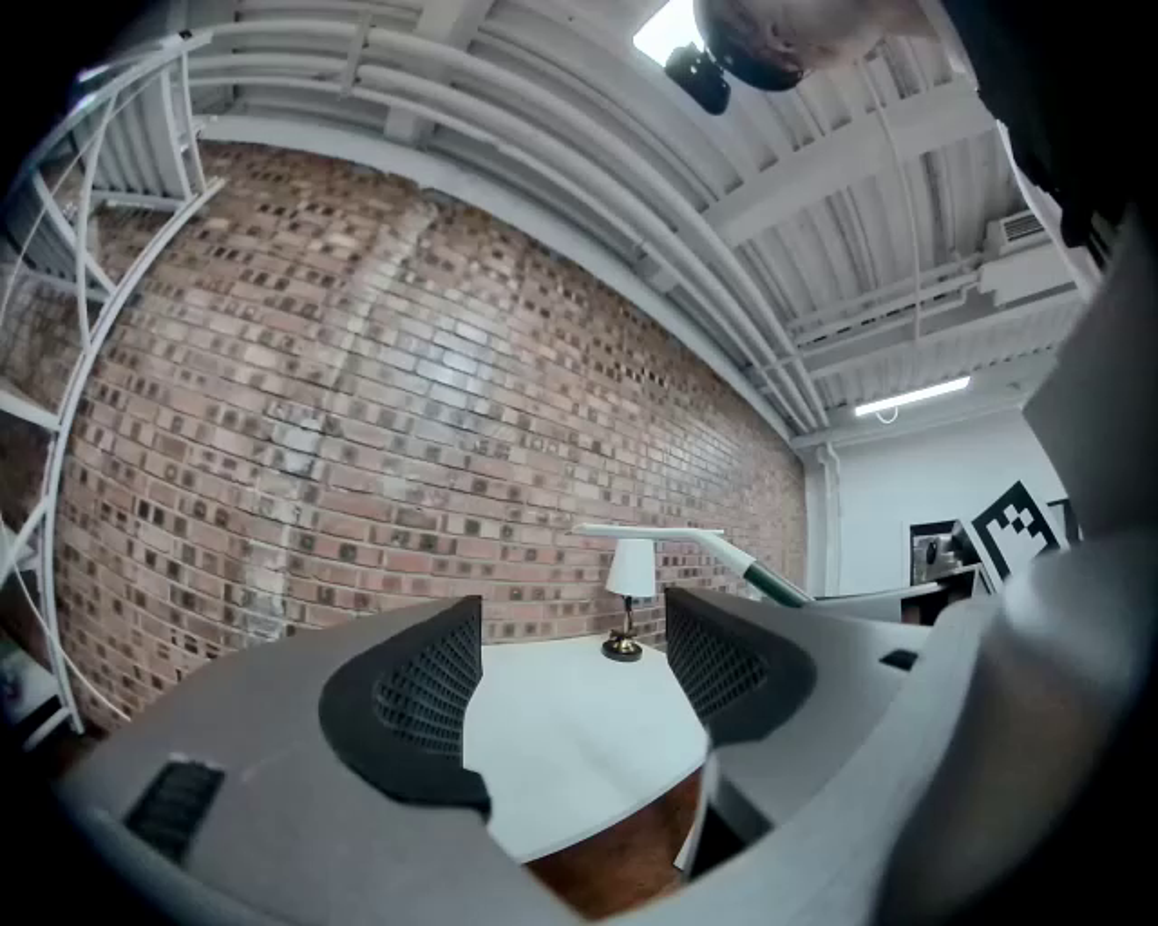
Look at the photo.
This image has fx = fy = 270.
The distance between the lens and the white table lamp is eighty centimetres.
